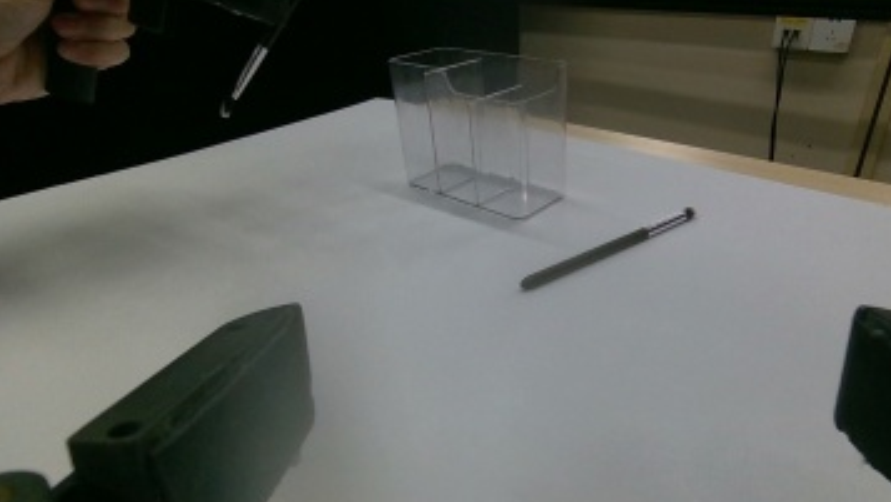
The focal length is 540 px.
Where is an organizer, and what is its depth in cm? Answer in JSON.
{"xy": [477, 98], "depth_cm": 36.1}
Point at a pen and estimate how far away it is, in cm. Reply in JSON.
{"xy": [540, 278], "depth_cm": 32.1}
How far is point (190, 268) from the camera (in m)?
0.354
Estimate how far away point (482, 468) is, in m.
0.213
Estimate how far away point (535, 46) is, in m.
1.695
